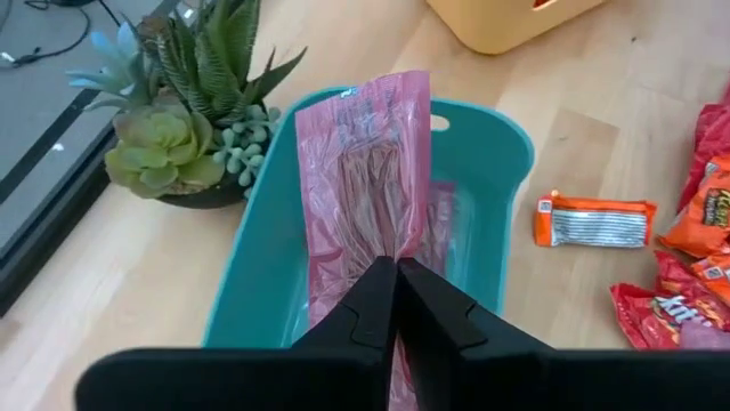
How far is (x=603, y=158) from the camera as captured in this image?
28.1 cm

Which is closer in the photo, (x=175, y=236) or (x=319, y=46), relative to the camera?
(x=175, y=236)

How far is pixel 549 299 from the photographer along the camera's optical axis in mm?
248

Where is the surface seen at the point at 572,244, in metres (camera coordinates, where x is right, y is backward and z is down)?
(0.144, -0.260, 0.026)

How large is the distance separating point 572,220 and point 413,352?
208 millimetres

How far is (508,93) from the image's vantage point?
306mm

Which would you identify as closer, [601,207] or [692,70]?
[601,207]

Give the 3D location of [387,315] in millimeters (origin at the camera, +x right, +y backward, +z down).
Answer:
(4, -68, 20)

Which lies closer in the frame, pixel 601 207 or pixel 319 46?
pixel 601 207

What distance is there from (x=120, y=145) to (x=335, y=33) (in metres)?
0.210

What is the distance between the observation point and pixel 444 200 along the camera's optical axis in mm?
267

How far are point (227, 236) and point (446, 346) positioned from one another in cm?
24.4

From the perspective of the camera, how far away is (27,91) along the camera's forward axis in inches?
58.44

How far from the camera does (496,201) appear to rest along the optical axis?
0.776 ft

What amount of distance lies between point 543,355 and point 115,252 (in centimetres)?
32.0

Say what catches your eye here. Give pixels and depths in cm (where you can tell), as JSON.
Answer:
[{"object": "orange candy", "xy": [593, 220], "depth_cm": 24.7}, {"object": "pink-purple wrapped candy", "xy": [367, 160]}, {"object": "teal bowl", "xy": [509, 160], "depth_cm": 21.8}]

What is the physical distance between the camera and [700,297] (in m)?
0.225

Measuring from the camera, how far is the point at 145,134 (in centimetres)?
21.7
